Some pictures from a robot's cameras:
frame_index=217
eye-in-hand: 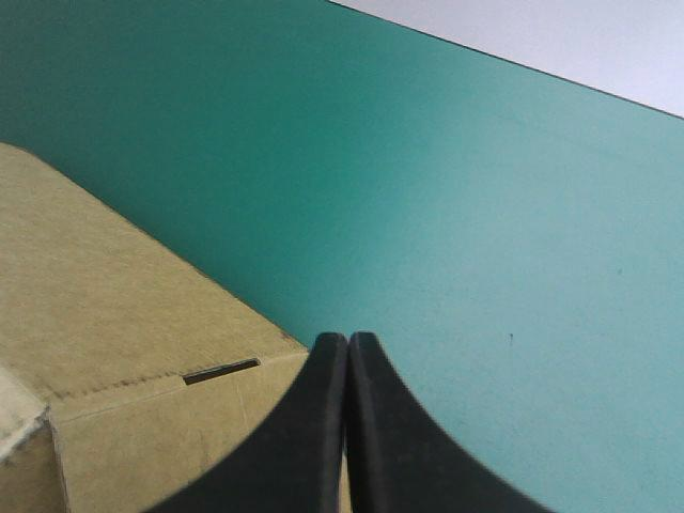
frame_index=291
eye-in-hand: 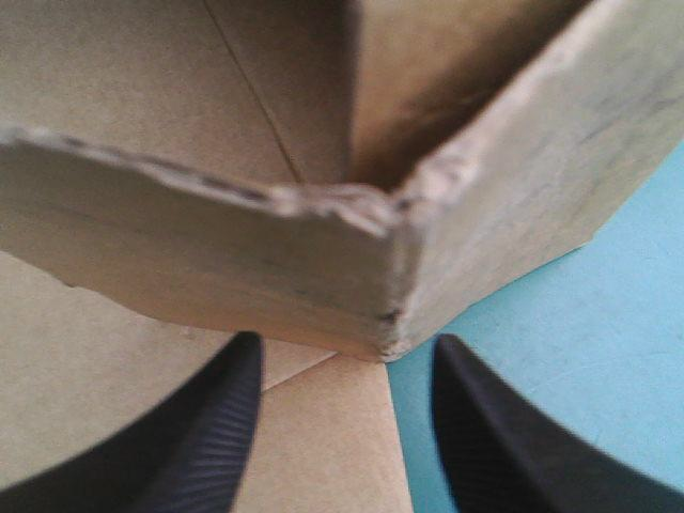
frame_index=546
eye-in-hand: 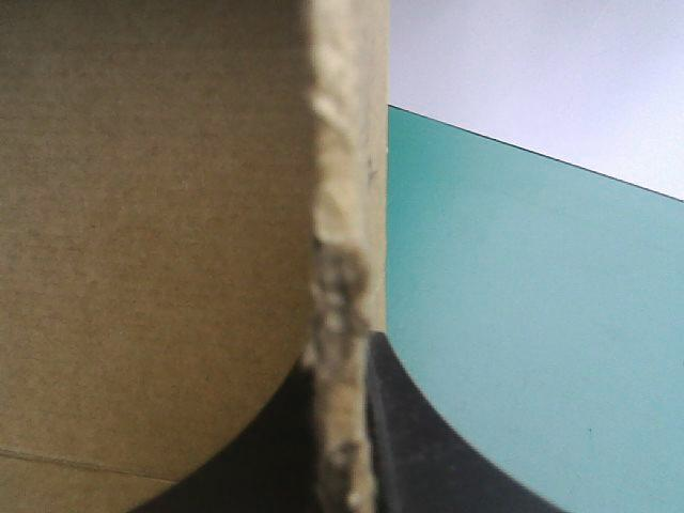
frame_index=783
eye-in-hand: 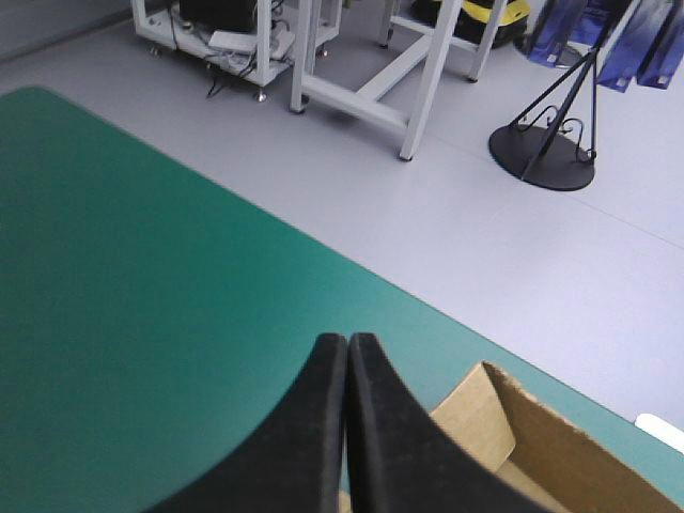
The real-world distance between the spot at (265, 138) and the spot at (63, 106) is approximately 127.4 centimeters.
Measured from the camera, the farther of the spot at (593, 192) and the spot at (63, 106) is the spot at (593, 192).
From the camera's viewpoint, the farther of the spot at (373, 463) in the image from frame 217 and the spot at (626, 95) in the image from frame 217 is the spot at (626, 95) in the image from frame 217.
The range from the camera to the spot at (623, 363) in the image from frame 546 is 38.7 centimeters.
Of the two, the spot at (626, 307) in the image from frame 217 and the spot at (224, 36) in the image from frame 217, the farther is the spot at (224, 36) in the image from frame 217.
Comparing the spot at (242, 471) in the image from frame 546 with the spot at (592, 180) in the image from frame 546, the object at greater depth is the spot at (592, 180) in the image from frame 546.
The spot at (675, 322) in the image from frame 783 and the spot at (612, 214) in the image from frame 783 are 52.3 centimeters apart.
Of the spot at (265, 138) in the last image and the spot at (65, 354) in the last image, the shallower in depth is the spot at (65, 354) in the last image.
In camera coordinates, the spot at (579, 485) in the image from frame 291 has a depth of 6.6 centimeters.
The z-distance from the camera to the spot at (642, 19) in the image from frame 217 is 44.0 centimeters.
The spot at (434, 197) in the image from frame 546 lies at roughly 47.3 centimeters from the camera.
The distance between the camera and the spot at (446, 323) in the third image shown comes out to 41.6 centimeters.
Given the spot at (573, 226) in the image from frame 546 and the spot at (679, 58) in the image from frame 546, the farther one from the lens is the spot at (679, 58) in the image from frame 546.
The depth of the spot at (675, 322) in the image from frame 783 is 177.6 centimeters.
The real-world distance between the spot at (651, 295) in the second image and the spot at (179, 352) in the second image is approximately 19.8 centimeters.
